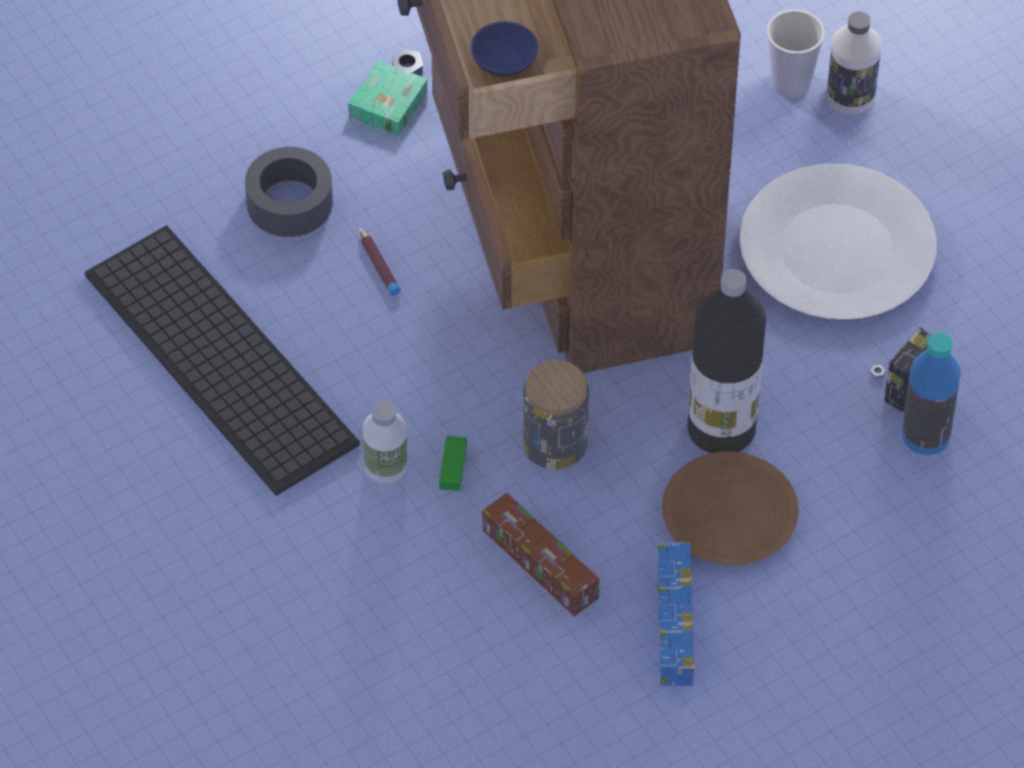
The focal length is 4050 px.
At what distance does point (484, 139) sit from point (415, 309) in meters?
0.238

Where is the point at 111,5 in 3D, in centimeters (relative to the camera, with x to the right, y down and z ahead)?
(-55.0, -52.0, 556.6)

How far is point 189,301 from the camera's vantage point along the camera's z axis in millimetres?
5248

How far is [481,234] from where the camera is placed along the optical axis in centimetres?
513.1

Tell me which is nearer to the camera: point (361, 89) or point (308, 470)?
point (308, 470)

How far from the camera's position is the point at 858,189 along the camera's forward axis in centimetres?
536.8

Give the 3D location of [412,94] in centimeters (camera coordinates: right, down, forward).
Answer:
(-13.4, -38.9, 543.8)

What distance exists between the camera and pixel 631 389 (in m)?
5.190

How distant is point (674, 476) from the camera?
16.709 ft

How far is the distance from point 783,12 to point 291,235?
0.726 m

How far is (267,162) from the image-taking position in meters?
5.344

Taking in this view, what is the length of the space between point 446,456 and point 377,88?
60.3 cm

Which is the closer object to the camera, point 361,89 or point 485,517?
point 485,517

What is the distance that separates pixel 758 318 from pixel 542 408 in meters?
0.293

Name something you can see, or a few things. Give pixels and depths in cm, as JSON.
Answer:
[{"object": "jar", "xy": [555, 415], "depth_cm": 502.2}, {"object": "cup", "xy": [793, 51], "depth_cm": 538.3}]

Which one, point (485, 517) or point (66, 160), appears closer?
point (485, 517)

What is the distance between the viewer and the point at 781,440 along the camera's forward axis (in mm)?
5145

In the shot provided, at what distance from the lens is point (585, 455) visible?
513.0 cm
